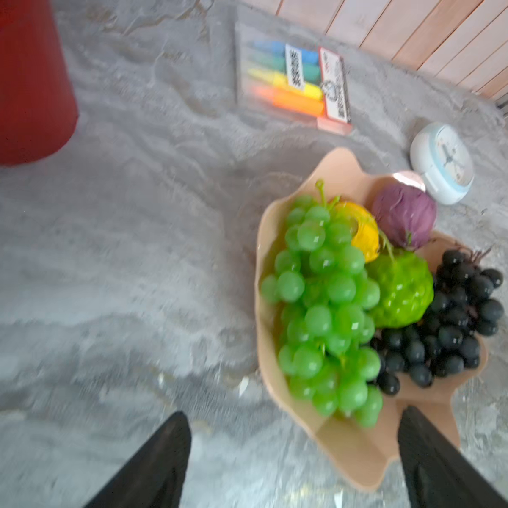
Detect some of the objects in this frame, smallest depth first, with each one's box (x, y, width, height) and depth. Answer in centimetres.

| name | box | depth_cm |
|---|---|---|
| green grape bunch | [260, 180, 122, 248] | 18.4 |
| beige fruit bowl | [254, 148, 234, 343] | 21.1 |
| yellow artificial fruit | [334, 201, 46, 62] | 23.1 |
| purple artificial fruit | [370, 182, 67, 69] | 25.2 |
| highlighter pen pack | [235, 20, 117, 115] | 30.1 |
| white alarm clock | [410, 123, 64, 82] | 39.1 |

